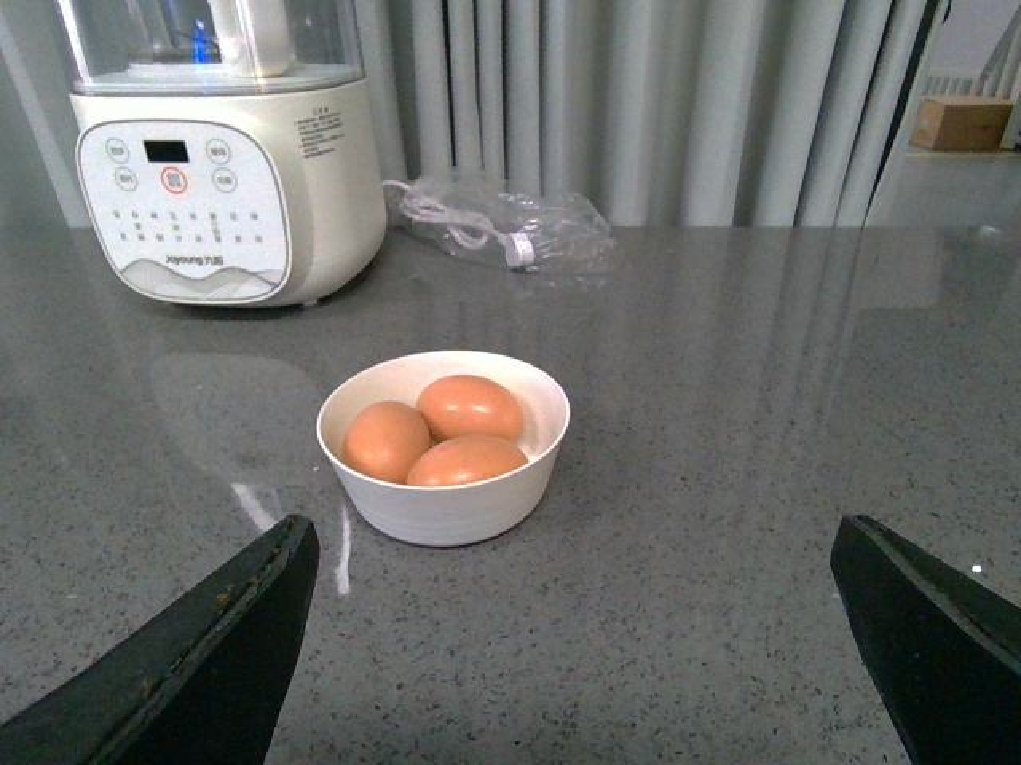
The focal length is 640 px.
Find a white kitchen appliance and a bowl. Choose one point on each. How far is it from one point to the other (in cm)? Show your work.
White kitchen appliance: at (228, 166), depth ~ 42.4 cm
Bowl: at (434, 517), depth ~ 26.2 cm
Offset in the image plane ~ 25.8 cm
Depth offset = 42.4 - 26.2 = 16.2 cm
Total distance = sqrt(offset in the image plane**2 + depth offset**2) = sqrt(25.8**2 + 16.2**2) = 30.5 cm
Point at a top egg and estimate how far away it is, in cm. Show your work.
Position in the image: (458, 405)
Edge pixels: (418, 408), (520, 408)
Size in the image = 520 - 418 = 102 px
Actual size ~ 5.1 cm
Distance from the camera = focal length * actual size / size in the image = 640 * 5.1 / 102 = 32.0 cm
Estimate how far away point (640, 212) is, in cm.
72.6
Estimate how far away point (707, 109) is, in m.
0.672
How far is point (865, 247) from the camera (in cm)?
64.0
